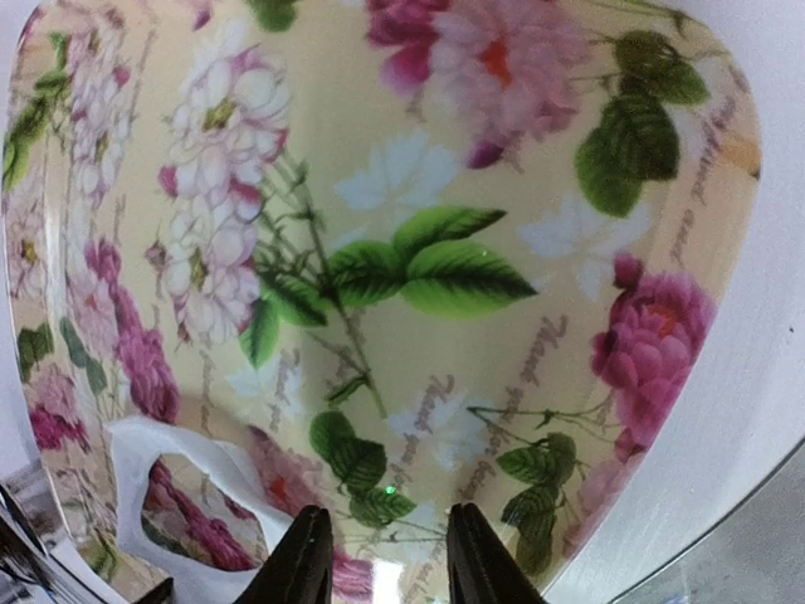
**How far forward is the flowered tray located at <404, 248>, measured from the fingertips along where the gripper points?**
Approximately 2.0 centimeters.

